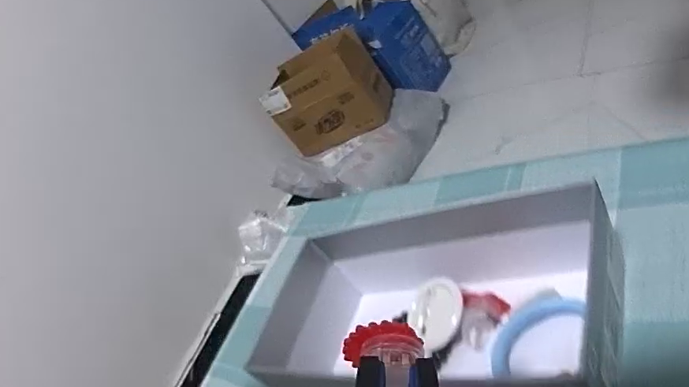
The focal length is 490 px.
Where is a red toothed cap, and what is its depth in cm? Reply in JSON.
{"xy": [400, 333], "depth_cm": 13.9}
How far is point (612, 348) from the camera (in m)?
0.188
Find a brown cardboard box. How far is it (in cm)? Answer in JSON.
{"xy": [329, 94], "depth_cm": 113.1}
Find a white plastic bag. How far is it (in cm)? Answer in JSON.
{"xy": [386, 155], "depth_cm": 113.4}
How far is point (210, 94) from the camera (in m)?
1.121
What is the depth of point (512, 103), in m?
1.181
